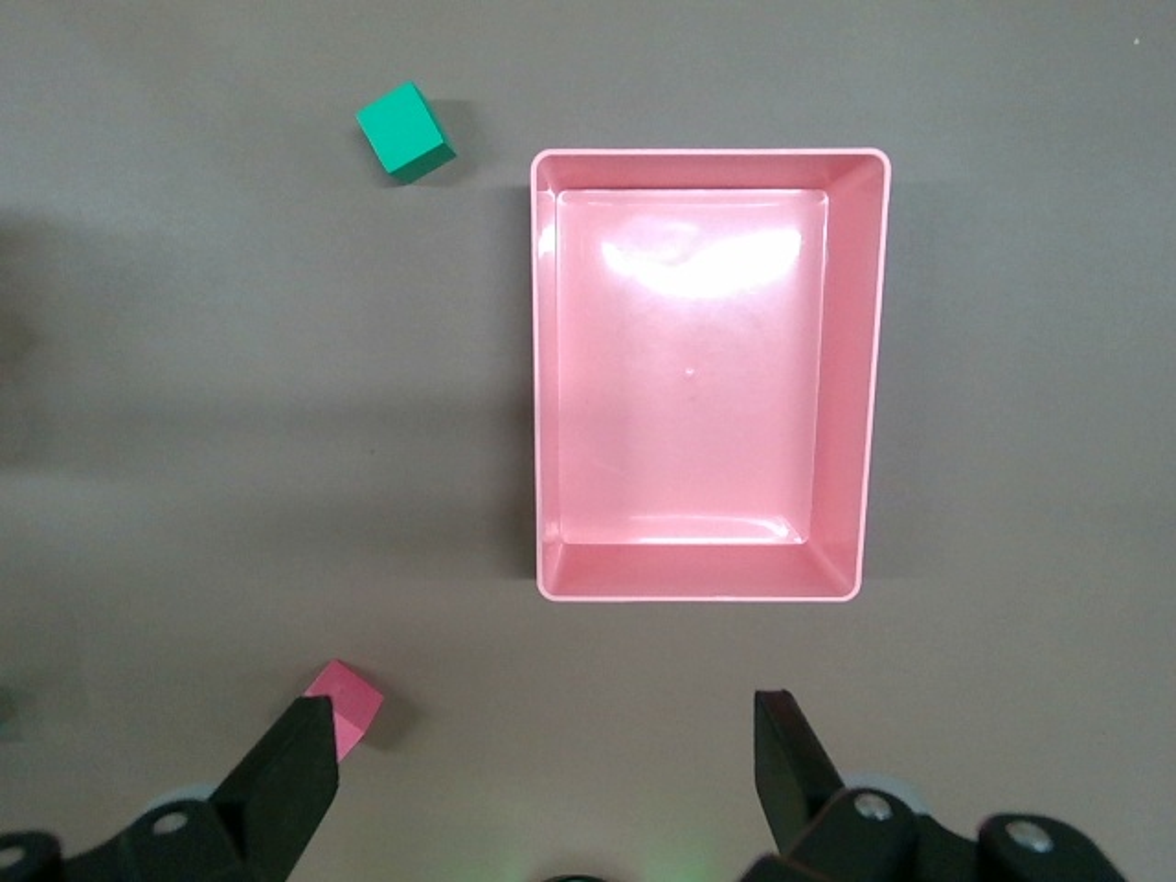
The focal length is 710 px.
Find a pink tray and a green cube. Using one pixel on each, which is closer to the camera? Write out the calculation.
Pink tray: at (708, 280), depth ≈ 58.0 cm
Green cube: at (407, 136), depth ≈ 51.8 cm
Depths: 51.8 < 58.0
Closer to the camera: green cube
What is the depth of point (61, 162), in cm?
57.2
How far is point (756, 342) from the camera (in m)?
0.59
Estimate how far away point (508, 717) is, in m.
0.67
